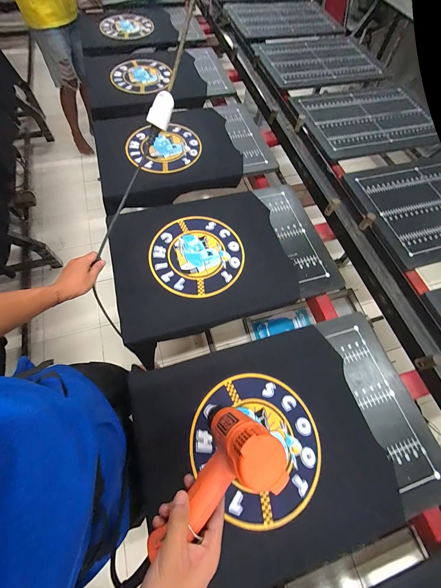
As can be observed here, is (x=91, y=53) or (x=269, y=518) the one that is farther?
(x=91, y=53)

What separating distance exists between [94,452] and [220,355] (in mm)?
309

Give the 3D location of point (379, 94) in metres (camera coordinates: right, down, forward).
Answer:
(0.738, -0.923, 1.166)

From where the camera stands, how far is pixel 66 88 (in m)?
1.924

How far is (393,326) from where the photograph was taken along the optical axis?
2.068ft

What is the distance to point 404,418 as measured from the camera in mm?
553

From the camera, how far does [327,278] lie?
69.8 centimetres

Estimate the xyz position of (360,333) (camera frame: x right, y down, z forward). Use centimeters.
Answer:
(35.6, 10.0, 63.8)

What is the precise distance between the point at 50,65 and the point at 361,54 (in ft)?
6.842

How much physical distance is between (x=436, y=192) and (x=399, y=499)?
3.138 ft

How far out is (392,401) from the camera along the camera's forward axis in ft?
1.870

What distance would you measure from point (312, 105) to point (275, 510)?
1.400 m

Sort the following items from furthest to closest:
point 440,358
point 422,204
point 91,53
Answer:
point 91,53
point 422,204
point 440,358

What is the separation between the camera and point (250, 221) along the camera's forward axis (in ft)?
2.542

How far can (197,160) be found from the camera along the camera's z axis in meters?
0.893

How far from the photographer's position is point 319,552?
0.482m

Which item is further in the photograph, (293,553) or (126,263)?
(126,263)

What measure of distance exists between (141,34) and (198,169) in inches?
46.71

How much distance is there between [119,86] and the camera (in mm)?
1114

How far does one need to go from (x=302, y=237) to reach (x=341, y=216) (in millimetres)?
133

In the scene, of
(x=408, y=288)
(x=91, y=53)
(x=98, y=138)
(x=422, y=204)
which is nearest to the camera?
(x=408, y=288)

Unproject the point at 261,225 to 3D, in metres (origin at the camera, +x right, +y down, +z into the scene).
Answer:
(0.126, -0.208, 0.768)

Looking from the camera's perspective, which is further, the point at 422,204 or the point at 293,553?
the point at 422,204
